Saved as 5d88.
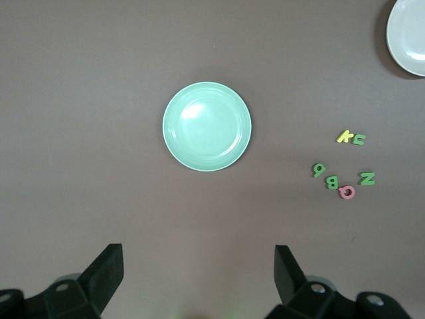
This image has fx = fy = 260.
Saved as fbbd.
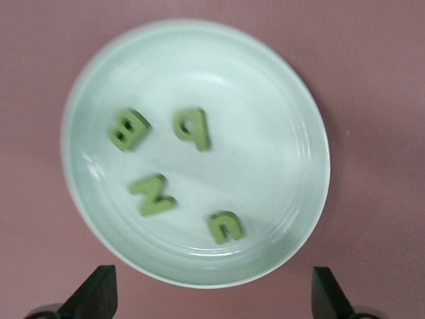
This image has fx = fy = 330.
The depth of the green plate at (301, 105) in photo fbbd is nine inches.
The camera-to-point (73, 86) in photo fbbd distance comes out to eleven inches.
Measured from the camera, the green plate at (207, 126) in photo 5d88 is twenty-four inches away.
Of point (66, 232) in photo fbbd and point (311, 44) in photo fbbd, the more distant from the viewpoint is point (66, 232) in photo fbbd.
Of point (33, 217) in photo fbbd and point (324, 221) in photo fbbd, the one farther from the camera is point (33, 217) in photo fbbd.
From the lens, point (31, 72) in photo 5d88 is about twenty-three inches away.
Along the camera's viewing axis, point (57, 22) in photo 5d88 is twenty-three inches out.
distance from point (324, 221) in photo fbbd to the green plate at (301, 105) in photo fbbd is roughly four inches
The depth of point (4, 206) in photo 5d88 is twenty-six inches.
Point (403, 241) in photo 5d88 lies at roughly twenty-five inches from the camera.
